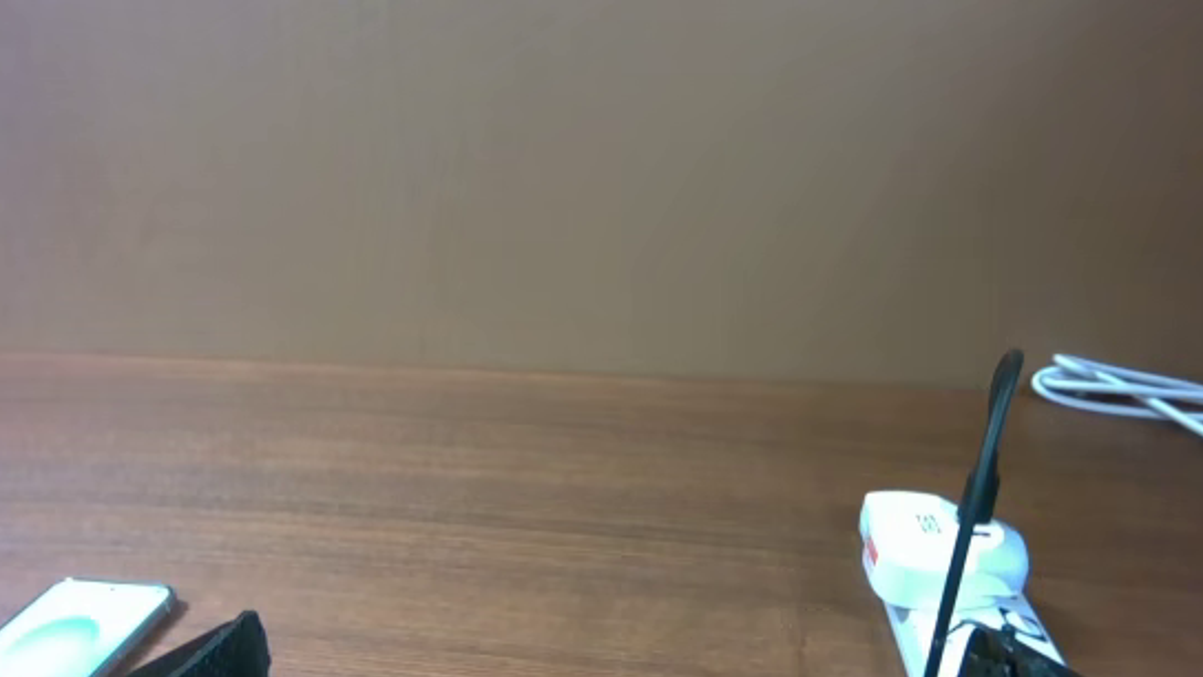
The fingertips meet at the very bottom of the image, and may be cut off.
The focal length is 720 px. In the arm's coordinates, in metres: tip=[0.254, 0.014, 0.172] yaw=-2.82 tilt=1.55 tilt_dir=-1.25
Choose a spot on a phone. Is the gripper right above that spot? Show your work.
Phone: pixel (58, 644)
Where the gripper would land: below the picture
Error right in the picture: about -0.258 m
Error up in the picture: about 0.179 m
Picture right, in the arm's axes = (cos(yaw), sin(yaw)) = (cos(-2.82), sin(-2.82)) = (-0.949, -0.316)
Picture up, in the arm's axes = (-sin(yaw), cos(yaw)) = (0.316, -0.949)
Move = error right * picture right + error up * picture up = -0.258 * (-0.949, -0.316) + 0.179 * (0.316, -0.949) = (0.301, -0.088) m
Target = tip + move = (0.254, 0.014) + (0.301, -0.088) = (0.555, -0.074) m
Length of the move = sqrt(0.301^2 + (-0.088)^2) = 0.314 m
Lined up (within 0.02 m)? 0.314 >= 0.02, so no
